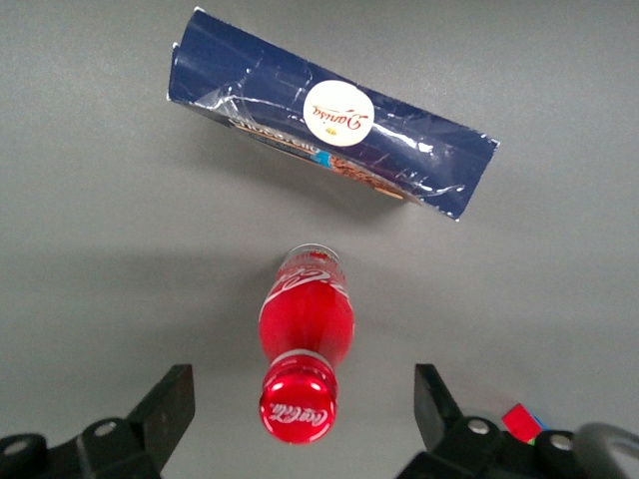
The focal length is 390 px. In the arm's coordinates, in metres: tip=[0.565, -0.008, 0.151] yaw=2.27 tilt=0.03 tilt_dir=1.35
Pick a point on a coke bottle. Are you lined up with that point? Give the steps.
Coke bottle: pixel (303, 344)
Where the gripper would land: (300, 371)
Gap right in the picture ~ 0.001 m
Gap up in the picture ~ 0.006 m
Picture right, in the arm's axes = (cos(yaw), sin(yaw)) = (cos(2.27), sin(2.27)) = (-0.644, 0.765)
Picture up, in the arm's axes = (-sin(yaw), cos(yaw)) = (-0.765, -0.644)
Move = gap right * picture right + gap up * picture up = 0.001 * (-0.644, 0.765) + 0.006 * (-0.765, -0.644) = (-0.005, -0.003) m
Target = tip + move = (0.565, -0.008) + (-0.005, -0.003) = (0.560, -0.011) m
Distance to move = sqrt((-0.005)**2 + (-0.003)**2) = 0.006 m
Lined up (within 0.02 m)? 0.006 < 0.02, so yes
